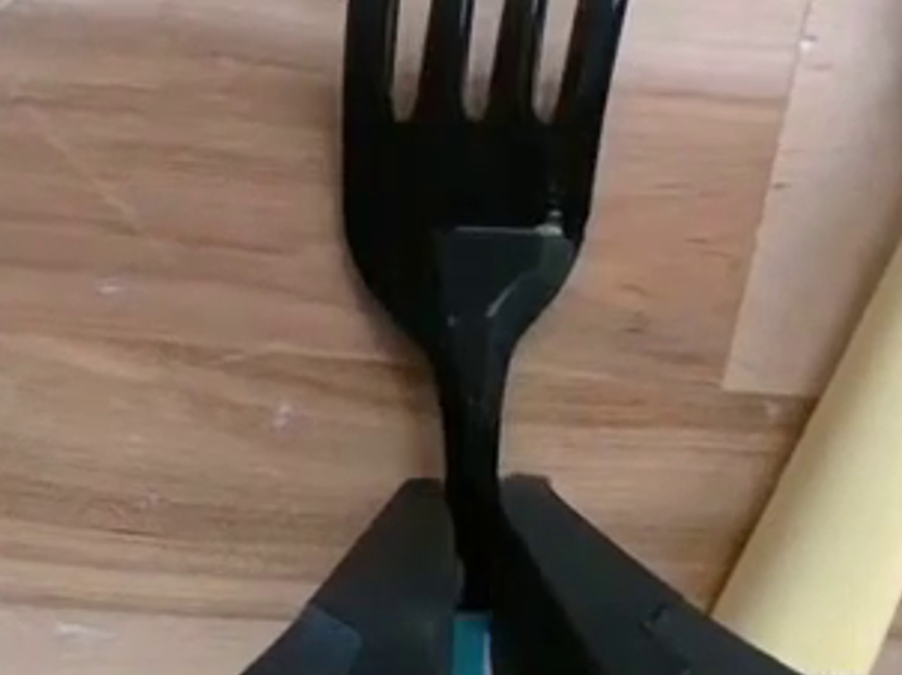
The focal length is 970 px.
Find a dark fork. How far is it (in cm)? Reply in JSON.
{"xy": [464, 183], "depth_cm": 9.7}
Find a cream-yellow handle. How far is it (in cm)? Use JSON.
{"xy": [810, 598], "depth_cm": 10.9}
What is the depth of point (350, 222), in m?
0.098
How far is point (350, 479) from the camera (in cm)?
10.9
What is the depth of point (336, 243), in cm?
10.0
